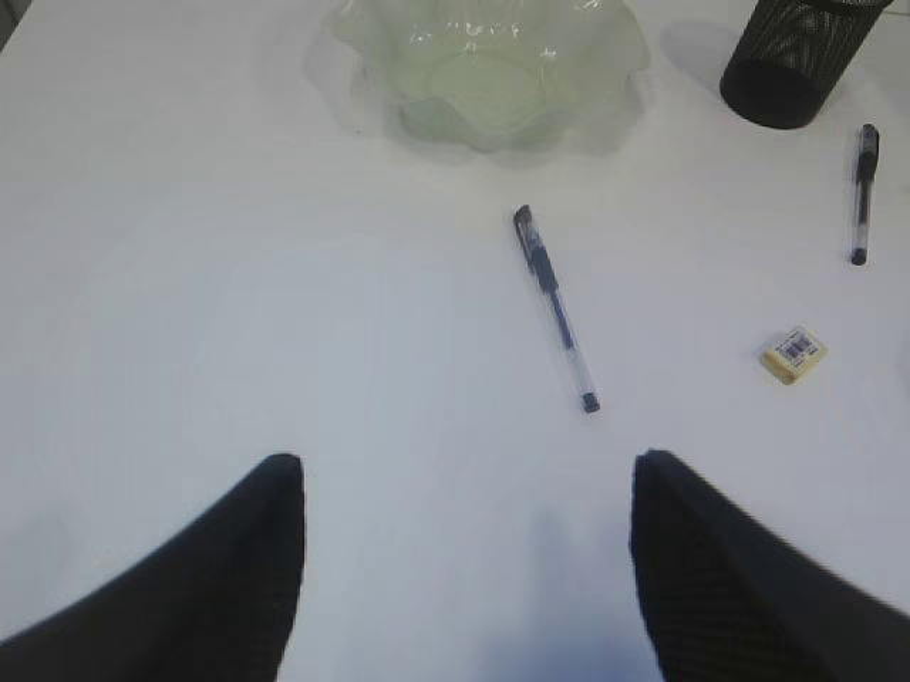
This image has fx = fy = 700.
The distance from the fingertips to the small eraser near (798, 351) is 13.8 inches.
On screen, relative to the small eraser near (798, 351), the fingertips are lower.
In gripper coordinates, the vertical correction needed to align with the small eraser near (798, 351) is 3.7 inches down.
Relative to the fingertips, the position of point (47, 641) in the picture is lower.
